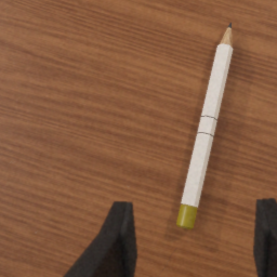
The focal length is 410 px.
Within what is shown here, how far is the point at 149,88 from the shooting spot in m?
0.24

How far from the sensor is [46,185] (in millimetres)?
232

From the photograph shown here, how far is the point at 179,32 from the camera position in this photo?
24.1cm

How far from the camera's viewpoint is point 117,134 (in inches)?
9.18
